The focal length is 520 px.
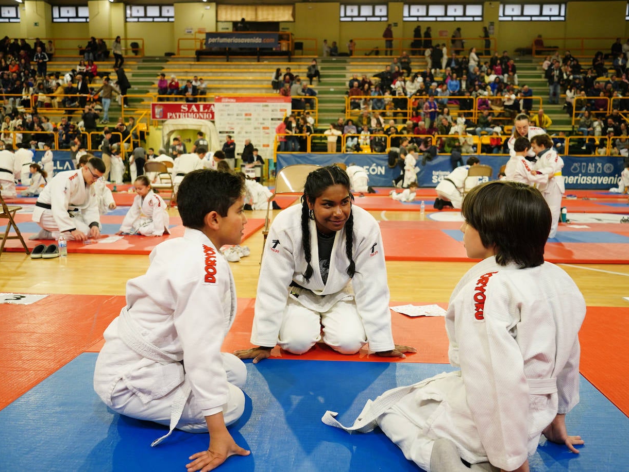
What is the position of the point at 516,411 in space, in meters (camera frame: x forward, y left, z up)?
(1.75, -0.68, -0.59)

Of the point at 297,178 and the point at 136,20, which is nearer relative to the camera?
the point at 297,178

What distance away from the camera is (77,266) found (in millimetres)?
5823

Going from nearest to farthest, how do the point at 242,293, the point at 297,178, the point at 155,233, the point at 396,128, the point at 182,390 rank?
the point at 182,390, the point at 242,293, the point at 297,178, the point at 155,233, the point at 396,128

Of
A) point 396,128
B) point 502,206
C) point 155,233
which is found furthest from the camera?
point 396,128

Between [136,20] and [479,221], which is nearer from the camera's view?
[479,221]

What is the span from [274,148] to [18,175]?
302 inches

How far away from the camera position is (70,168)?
16.9m

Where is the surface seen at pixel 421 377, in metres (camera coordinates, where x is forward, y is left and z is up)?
(2.91, -0.60, -0.79)

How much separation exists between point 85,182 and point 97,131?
14.5 meters

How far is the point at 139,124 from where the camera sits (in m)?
19.9

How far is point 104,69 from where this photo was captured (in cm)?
2535

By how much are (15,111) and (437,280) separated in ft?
67.5

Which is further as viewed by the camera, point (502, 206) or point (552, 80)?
point (552, 80)

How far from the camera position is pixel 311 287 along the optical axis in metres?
3.41

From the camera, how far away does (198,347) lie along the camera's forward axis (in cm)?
205

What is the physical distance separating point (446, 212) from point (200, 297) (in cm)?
915

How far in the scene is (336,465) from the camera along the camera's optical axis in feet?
6.94

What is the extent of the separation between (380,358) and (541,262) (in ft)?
4.96

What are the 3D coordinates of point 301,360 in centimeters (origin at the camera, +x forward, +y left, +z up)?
(320, 8, -77)

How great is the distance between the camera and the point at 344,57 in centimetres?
2526

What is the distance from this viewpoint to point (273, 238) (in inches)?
126

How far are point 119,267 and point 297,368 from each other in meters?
3.42
